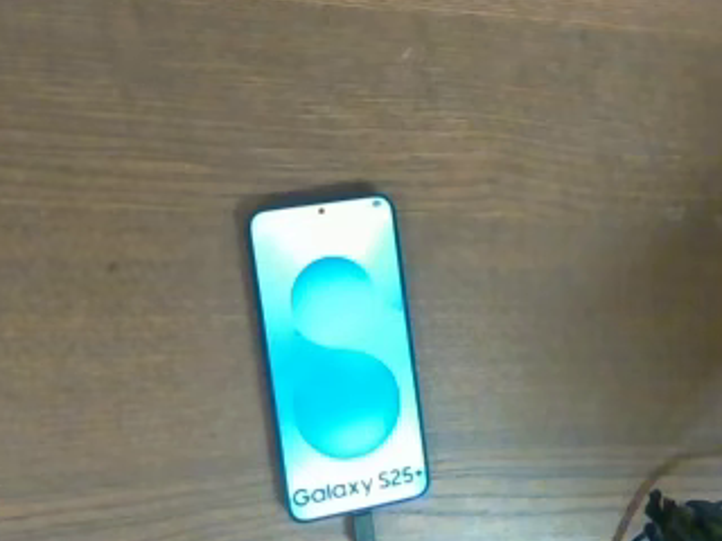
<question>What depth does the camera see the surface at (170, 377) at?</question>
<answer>about 35.3 cm</answer>
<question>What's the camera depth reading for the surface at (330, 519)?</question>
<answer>about 37.6 cm</answer>
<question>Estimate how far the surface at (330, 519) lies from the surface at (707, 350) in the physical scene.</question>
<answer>about 24.1 cm</answer>
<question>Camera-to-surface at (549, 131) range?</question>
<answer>about 40.7 cm</answer>
